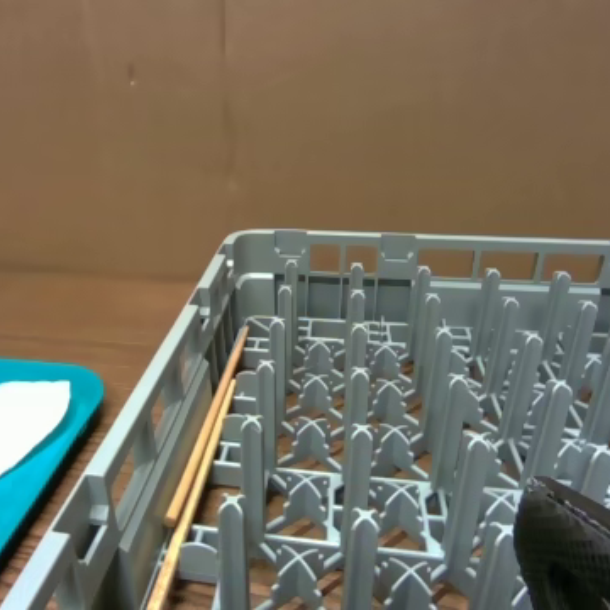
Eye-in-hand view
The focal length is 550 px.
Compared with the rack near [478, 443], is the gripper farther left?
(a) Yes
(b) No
(a)

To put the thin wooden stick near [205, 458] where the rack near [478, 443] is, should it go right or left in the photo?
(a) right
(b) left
(a)

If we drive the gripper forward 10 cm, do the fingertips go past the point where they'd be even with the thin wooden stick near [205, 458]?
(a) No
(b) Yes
(a)

